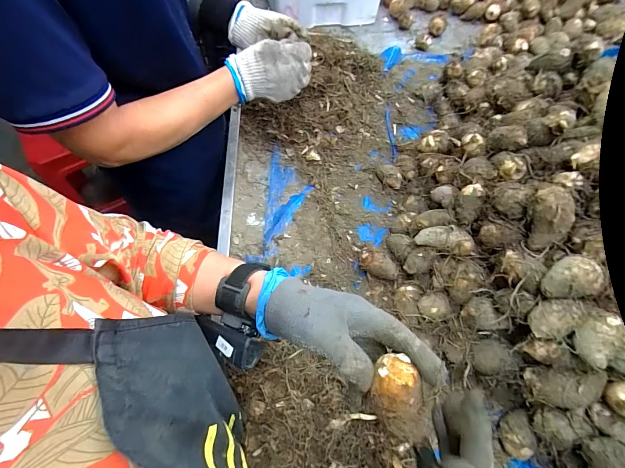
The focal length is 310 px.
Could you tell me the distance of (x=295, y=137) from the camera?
25.40 inches

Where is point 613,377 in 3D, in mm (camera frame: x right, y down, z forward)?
(335, 159, 350)

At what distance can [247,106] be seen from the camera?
682 millimetres

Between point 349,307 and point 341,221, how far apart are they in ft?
1.01

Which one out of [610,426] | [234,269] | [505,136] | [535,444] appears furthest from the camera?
[505,136]

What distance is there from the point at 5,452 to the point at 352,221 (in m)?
0.49

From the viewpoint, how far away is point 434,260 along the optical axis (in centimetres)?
47.0

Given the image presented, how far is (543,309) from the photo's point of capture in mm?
352

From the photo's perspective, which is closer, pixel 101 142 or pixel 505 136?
pixel 101 142

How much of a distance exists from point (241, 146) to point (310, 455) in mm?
546

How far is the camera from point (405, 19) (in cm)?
89.5

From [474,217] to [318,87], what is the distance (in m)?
0.43

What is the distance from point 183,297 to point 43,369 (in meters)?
0.16

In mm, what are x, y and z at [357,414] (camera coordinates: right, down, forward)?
(57, 232, 403)

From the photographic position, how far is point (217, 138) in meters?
0.61

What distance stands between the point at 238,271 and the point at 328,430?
23.9cm

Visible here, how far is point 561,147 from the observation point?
42.1 cm

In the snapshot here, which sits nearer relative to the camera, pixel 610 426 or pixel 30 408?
pixel 30 408

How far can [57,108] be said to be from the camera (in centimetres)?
33.2

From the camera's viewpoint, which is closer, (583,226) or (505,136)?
(583,226)

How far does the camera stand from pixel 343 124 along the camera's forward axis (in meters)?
0.67

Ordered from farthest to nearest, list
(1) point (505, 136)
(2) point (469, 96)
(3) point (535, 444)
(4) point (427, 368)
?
(2) point (469, 96), (1) point (505, 136), (3) point (535, 444), (4) point (427, 368)

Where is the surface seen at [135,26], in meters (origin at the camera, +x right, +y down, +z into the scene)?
(-0.209, -0.245, 0.371)
